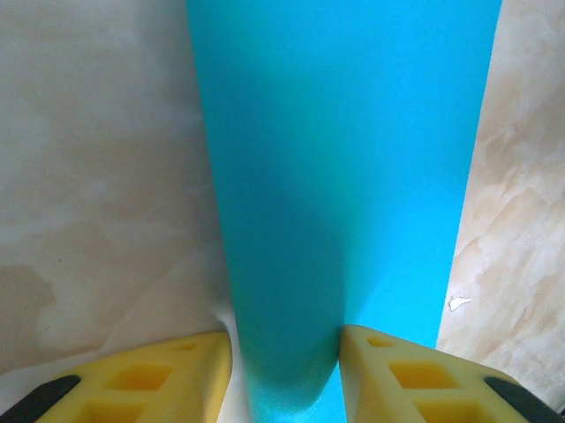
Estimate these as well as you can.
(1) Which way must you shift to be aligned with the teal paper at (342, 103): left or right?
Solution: right
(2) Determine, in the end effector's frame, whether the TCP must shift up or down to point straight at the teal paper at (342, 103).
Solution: up
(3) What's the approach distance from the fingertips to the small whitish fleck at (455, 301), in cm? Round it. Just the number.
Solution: 5
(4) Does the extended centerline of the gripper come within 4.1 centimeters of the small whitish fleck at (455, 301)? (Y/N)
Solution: N
